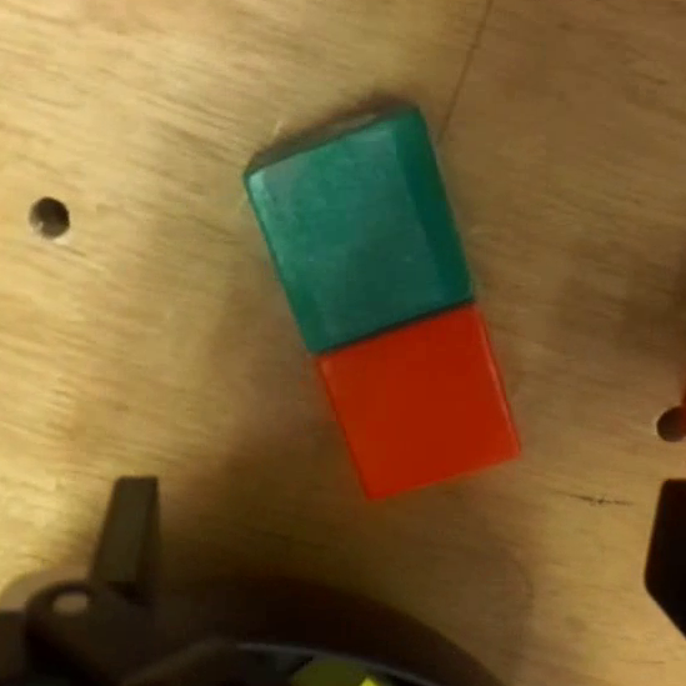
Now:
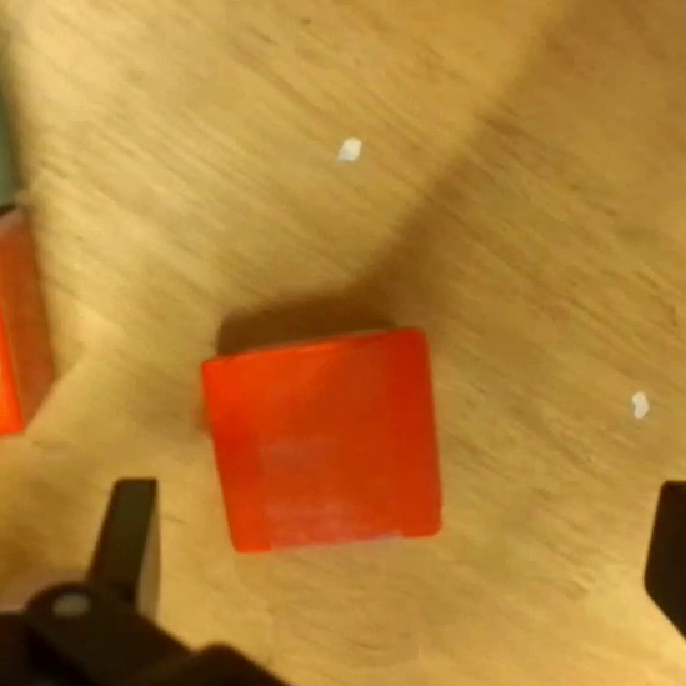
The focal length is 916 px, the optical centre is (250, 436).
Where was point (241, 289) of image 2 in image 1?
[658, 292]
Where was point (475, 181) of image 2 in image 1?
out of view
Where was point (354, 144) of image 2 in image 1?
out of view
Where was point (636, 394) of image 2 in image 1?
out of view
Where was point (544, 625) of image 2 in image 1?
out of view
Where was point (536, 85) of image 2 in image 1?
out of view
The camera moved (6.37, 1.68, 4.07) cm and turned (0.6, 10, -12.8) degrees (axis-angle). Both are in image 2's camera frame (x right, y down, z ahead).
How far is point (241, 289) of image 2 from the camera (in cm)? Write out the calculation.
Match in image 1: (658, 292)
Lens distortion: small
With the camera's turn undone = (658, 292) rotated by (-0.6, -10, 12.8) degrees = (498, 381)
Parallax in x = 498 - 241 = 257 px
Pixels from centre = 498 - 250 = 248 px
Depth = (focal length * move right - pixels from centre * move ahead) / parallax = (916 * 6.37 - 248 * 4.07) / 257 = (5834.92 - 1009.36) / 257 = 4825.56 / 257 = 18.8 cm
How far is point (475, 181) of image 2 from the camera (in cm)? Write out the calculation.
Match in image 1: out of view, so can't triangulate
Depth by eye ~ 17.9 cm
